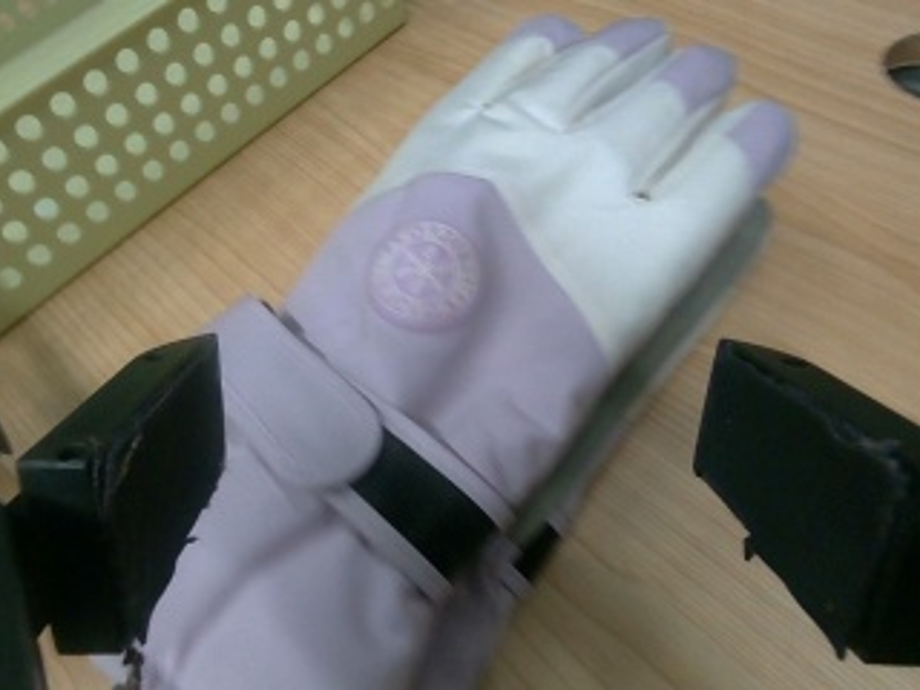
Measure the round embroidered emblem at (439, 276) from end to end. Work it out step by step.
Real span ~ 2.8 cm
Edge pixels: (369, 276), (478, 276)
Apparent span = 478 - 369 = 109 px
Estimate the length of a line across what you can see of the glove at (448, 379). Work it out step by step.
Real span ~ 8.5 cm
Edge pixels: (304, 279), (559, 456)
Apparent span = sqrt((559 - 304)**2 + (456 - 279)**2) = 310 px
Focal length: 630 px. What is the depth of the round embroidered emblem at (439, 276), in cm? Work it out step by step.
Distance from the camera = focal length * real span / apparent span = 630 * 2.8 / 109 = 16.2 cm
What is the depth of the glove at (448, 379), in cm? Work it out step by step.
Distance from the camera = focal length * real span / apparent span = 630 * 8.5 / 310 = 17.3 cm
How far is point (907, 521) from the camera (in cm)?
6.1
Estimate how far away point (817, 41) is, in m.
0.285
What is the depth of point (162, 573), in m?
0.075
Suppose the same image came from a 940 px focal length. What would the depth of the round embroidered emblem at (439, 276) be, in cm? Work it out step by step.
Distance from the camera = focal length * real span / apparent span = 940 * 2.8 / 109 = 24.1 cm
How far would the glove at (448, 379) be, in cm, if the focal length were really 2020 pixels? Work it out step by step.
Distance from the camera = focal length * real span / apparent span = 2020 * 8.5 / 310 = 55.4 cm
